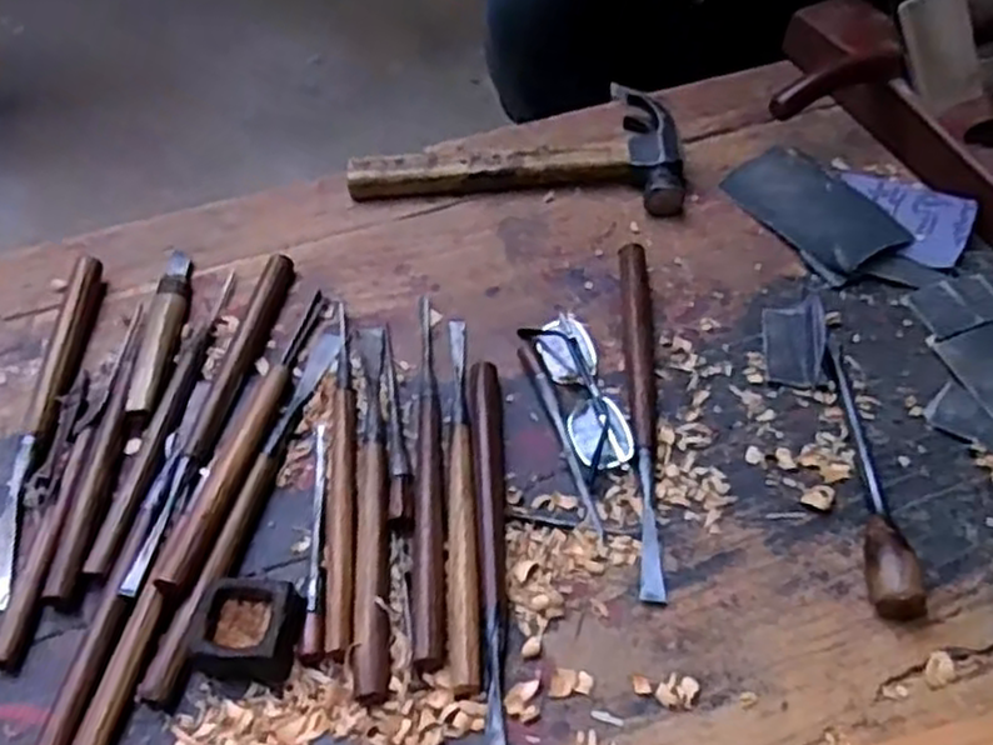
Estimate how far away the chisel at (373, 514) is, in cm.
52.6
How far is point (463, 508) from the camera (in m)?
0.519
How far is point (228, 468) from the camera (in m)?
0.549
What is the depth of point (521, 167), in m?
0.681
